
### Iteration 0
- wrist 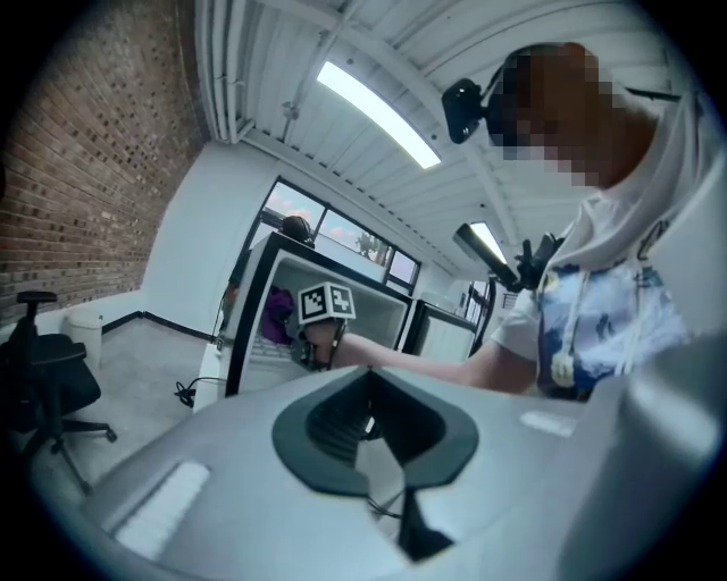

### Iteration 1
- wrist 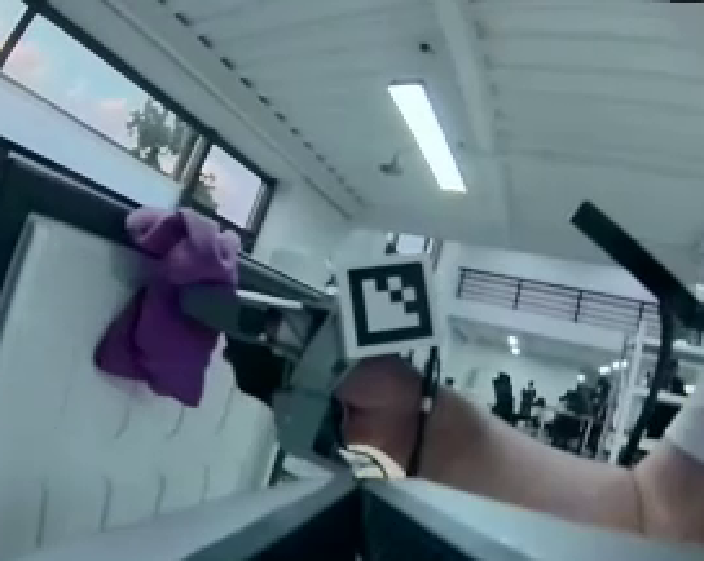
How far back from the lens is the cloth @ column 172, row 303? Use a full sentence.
From where the picture was taken, the cloth @ column 172, row 303 is about 0.9 ft away.

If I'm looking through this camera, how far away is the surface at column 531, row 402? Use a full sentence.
The depth of the surface at column 531, row 402 is 12.0 ft.

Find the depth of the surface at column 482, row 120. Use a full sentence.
From the lens, the surface at column 482, row 120 is about 7.0 ft away.

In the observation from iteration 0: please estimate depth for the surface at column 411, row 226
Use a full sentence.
The camera depth at the surface at column 411, row 226 is 10.3 ft.

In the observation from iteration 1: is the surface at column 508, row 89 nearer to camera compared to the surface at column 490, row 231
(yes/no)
yes

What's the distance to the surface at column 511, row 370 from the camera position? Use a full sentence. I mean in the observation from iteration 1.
The depth of the surface at column 511, row 370 is 12.6 ft.

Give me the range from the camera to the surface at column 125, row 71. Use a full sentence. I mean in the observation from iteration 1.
The camera depth at the surface at column 125, row 71 is 7.6 ft.

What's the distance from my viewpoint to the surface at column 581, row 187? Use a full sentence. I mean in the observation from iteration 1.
As far as I can tell, the surface at column 581, row 187 is 9.0 ft from the camera.

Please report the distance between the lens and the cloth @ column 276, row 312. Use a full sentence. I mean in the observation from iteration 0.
As far as I can tell, the cloth @ column 276, row 312 is 1.1 ft from the camera.

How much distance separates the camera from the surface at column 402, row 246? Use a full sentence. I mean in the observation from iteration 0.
The depth of the surface at column 402, row 246 is 11.5 ft.

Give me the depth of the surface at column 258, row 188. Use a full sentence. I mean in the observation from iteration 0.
The distance between the lens and the surface at column 258, row 188 is 6.4 ft.

